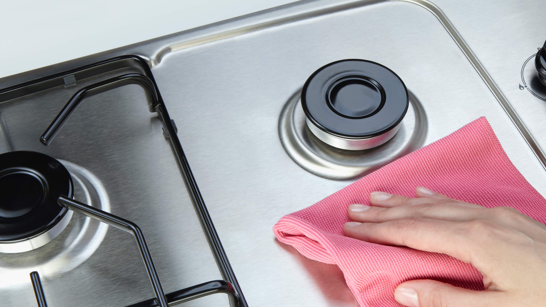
By what amount is point (253, 47) deeper than the pink cleaning cloth at (394, 266)?
A: 5.2 cm B: 10.5 cm
B
Quick one: depth of the black burner cap at (355, 99)?
A: 55.1 cm B: 31.0 cm
A
What is the direct line distance between point (382, 274) and the black burner cap at (355, 99)?
A: 13.4 cm B: 26.8 cm C: 53.8 cm D: 107.9 cm
A
how far apart the pink cleaning cloth at (394, 266) and point (253, 47)
A: 20.9 cm B: 30.0 cm
A
